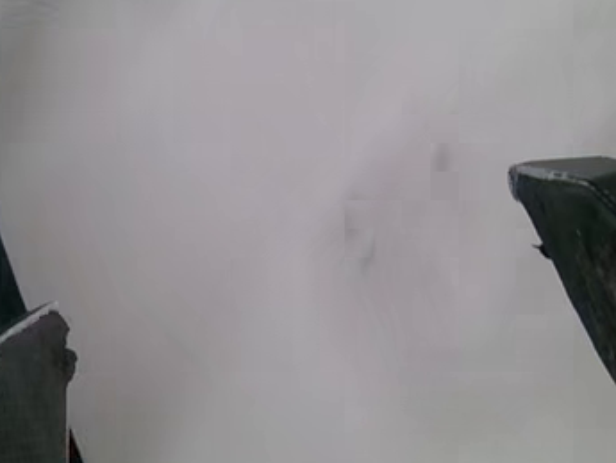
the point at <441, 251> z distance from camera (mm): 178
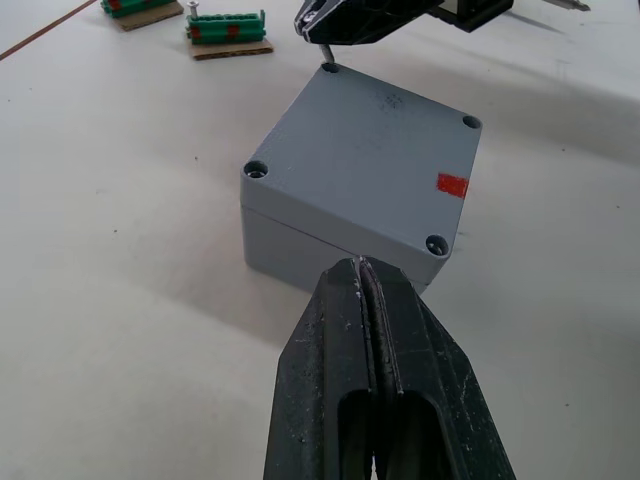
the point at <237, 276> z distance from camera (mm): 168
